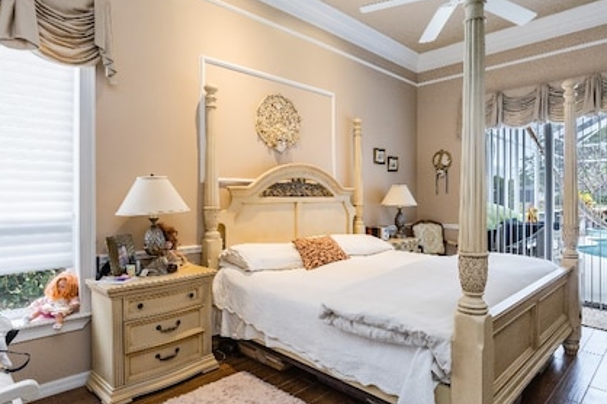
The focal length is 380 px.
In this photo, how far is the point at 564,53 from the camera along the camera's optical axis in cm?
395

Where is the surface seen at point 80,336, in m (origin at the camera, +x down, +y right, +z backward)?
(0.89, -1.44, -2.68)

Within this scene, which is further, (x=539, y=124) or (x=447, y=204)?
(x=447, y=204)

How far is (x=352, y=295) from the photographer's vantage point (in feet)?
7.15

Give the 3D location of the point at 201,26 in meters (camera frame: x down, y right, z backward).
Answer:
(-1.43, -0.81, -3.22)

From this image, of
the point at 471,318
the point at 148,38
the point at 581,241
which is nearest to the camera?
the point at 471,318

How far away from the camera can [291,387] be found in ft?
8.28

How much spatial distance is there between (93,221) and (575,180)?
358 centimetres

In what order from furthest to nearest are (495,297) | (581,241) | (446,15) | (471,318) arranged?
(581,241)
(446,15)
(495,297)
(471,318)

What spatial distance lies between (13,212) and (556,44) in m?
5.23

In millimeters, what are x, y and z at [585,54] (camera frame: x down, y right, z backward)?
(-1610, 3102, -3800)

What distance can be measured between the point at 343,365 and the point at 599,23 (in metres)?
4.36

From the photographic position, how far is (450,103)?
5.01 metres

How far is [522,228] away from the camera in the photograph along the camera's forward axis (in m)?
4.45

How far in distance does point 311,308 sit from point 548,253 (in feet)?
11.6

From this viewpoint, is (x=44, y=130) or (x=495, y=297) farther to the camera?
(x=44, y=130)

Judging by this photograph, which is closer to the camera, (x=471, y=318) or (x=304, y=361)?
(x=471, y=318)

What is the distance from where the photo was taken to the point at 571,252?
2.82 metres

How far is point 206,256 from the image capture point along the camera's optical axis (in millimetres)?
3160

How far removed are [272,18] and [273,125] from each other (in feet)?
3.37

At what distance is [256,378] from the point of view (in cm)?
265

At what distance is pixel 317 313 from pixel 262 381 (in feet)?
2.52

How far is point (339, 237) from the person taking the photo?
3.68 metres
